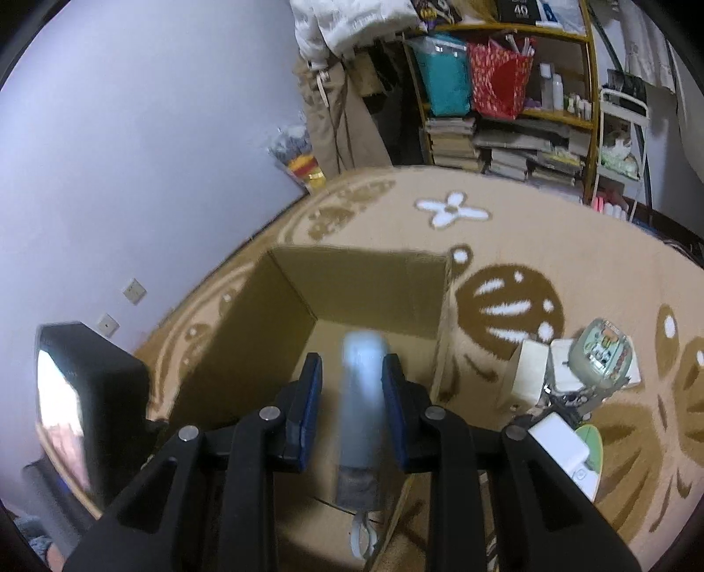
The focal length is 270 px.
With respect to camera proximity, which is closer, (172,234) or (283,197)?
(172,234)

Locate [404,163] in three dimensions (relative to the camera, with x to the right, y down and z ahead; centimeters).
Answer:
(24.4, -59.0, 112.1)

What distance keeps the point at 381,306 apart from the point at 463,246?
0.15 metres

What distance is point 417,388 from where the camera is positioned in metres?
0.09

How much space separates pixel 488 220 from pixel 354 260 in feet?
0.77

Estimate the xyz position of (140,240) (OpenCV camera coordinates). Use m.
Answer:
(-0.848, -0.212, 0.839)

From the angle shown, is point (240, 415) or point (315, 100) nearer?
point (240, 415)

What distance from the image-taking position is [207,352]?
0.17 m

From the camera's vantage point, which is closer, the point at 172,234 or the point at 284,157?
the point at 172,234

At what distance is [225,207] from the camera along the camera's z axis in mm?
1068

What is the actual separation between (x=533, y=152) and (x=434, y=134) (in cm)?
39.9

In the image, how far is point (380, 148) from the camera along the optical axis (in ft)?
3.30

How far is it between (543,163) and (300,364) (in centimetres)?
105.2

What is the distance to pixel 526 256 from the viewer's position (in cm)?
26.6

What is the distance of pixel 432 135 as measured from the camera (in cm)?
91.3

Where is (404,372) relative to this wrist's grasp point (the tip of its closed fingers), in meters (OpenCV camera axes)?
(0.046, 0.034, 0.100)

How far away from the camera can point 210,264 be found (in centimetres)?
112.0

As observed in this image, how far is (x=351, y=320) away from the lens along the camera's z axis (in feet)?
0.87

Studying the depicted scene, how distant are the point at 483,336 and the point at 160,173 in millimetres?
1169

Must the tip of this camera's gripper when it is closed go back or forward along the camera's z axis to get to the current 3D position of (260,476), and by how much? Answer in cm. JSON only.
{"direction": "back", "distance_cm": 7.7}

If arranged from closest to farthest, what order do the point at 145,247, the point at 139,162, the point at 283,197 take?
the point at 139,162 → the point at 145,247 → the point at 283,197

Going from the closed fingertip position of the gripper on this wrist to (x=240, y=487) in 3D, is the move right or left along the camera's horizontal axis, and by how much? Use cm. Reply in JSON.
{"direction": "left", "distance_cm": 2.7}

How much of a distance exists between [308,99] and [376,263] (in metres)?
1.06

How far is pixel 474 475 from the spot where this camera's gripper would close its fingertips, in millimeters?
85

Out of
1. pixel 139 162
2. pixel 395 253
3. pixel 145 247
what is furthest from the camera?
pixel 145 247

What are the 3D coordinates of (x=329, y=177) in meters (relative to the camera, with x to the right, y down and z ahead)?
(-0.093, -0.506, 1.113)

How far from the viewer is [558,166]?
2.282ft
